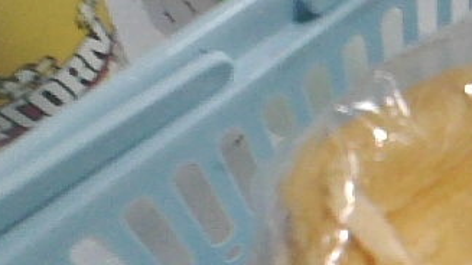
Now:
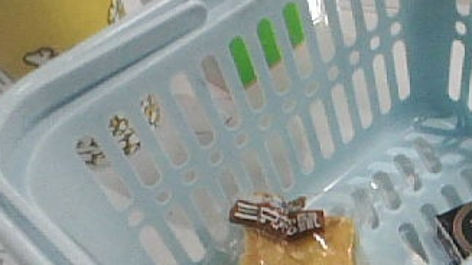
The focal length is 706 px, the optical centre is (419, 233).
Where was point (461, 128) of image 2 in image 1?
out of view
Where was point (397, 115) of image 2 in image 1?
hidden
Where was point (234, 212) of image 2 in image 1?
out of view
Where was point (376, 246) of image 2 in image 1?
out of view
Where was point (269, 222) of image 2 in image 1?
out of view
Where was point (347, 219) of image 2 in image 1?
out of view
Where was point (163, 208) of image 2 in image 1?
out of view
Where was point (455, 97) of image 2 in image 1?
out of view
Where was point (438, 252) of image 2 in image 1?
out of view
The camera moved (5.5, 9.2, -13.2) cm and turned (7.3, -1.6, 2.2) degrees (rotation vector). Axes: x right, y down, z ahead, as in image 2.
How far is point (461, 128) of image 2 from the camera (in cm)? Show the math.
Same point in image 1: out of view, so can't triangulate
Estimated depth ≈ 53.5 cm
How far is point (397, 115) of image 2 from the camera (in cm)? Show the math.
Same point in image 1: hidden, so can't triangulate
Estimated depth ≈ 53.3 cm
